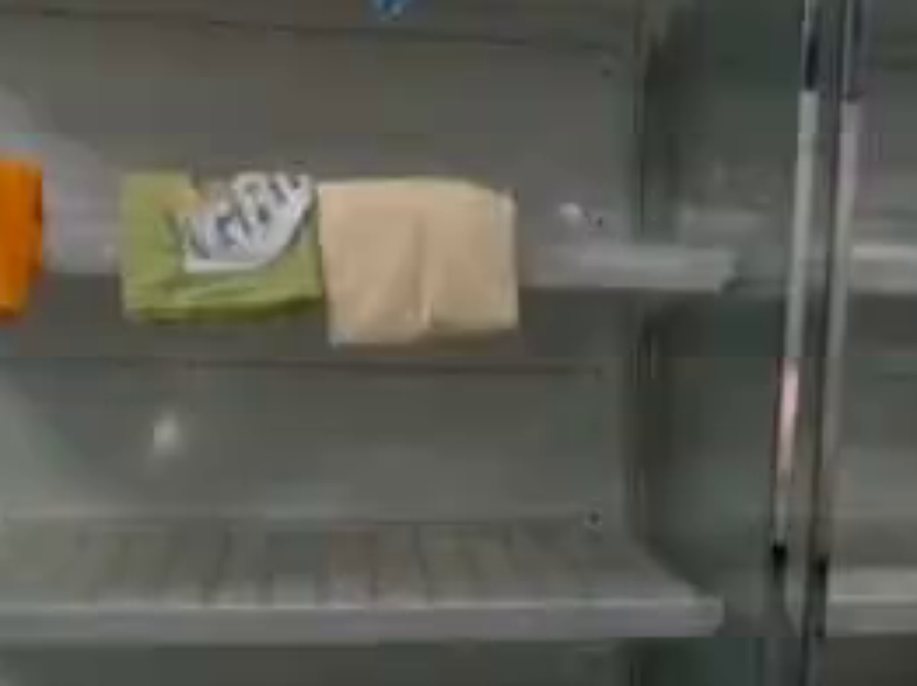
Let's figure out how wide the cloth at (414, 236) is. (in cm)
18.8

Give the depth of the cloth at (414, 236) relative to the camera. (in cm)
113.5

